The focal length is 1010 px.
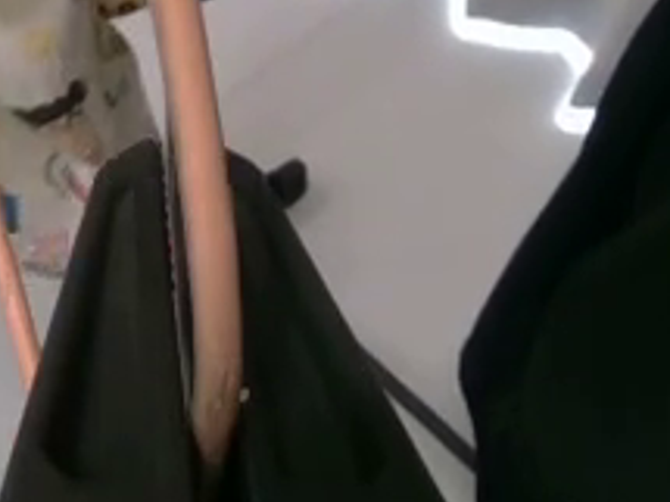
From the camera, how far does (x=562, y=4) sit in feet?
4.491

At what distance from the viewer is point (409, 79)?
1357 millimetres

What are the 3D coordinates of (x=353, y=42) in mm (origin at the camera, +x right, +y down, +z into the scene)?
(20, -279, 1373)

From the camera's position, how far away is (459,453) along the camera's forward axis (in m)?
1.152

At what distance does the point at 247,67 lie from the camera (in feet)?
4.394

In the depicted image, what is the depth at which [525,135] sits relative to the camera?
1.333 m

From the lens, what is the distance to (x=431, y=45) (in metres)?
1.381

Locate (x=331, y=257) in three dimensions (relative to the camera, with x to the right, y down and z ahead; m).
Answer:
(-0.009, 0.006, 1.238)

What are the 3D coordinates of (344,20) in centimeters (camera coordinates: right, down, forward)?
(0.9, -31.2, 138.6)

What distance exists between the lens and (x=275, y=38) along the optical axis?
53.67 inches

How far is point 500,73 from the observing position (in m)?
1.370

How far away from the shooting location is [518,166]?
131.3 cm
